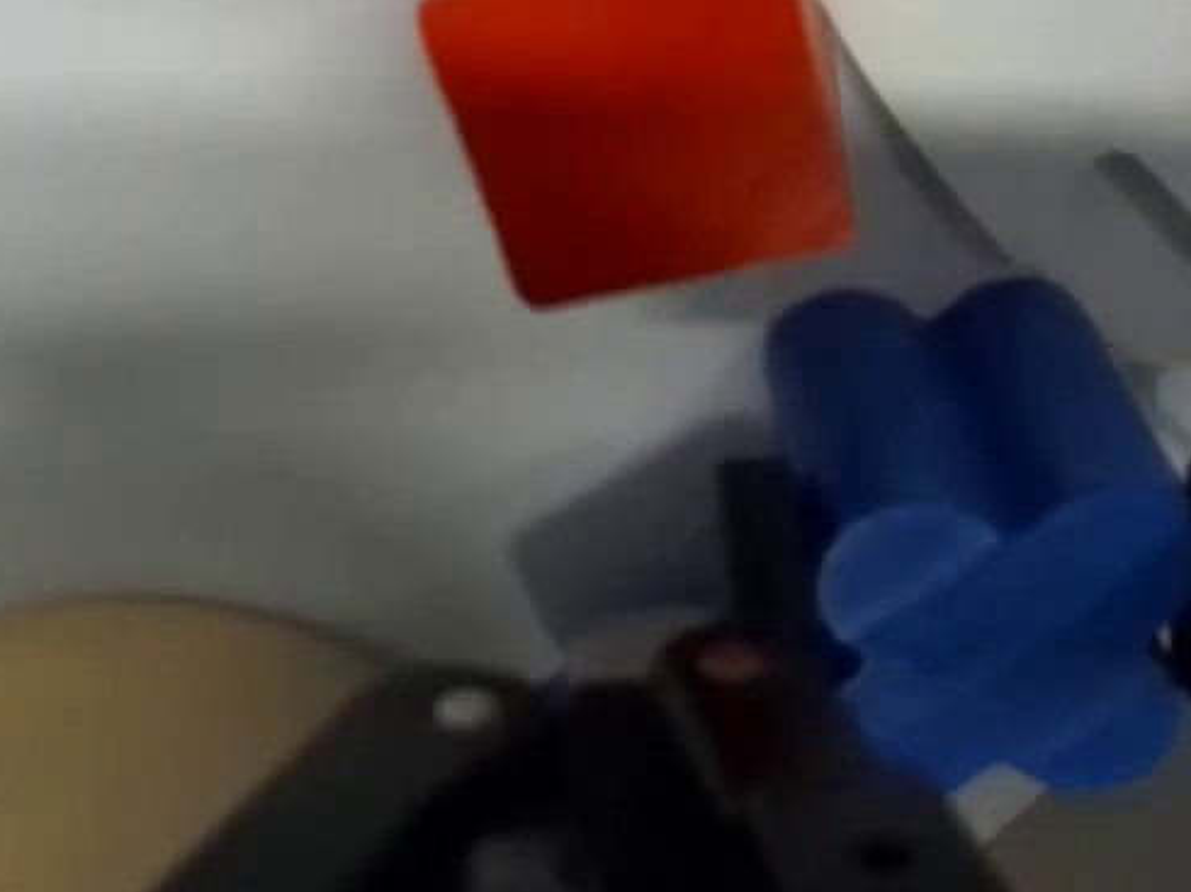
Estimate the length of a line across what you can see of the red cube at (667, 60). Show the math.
Actual span ~ 2.9 cm
Opposite edges: (448, 111), (820, 25)
Span in the image = sqrt((820 - 448)**2 + (111 - 25)**2) = 382 px
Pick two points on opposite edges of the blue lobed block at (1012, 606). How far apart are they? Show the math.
Actual span ~ 4.9 cm
Opposite edges: (951, 301), (1050, 789)
Span in the image = sqrt((1050 - 951)**2 + (789 - 301)**2) = 498 px
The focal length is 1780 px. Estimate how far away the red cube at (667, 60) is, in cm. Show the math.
Distance = focal length * actual span / span in the image = 1780 * 2.9 / 382 = 13.5 cm
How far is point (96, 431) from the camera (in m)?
0.184
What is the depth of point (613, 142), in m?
0.140
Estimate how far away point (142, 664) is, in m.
0.173
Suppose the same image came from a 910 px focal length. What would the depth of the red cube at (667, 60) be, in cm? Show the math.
Distance = focal length * actual span / span in the image = 910 * 2.9 / 382 = 6.9 cm
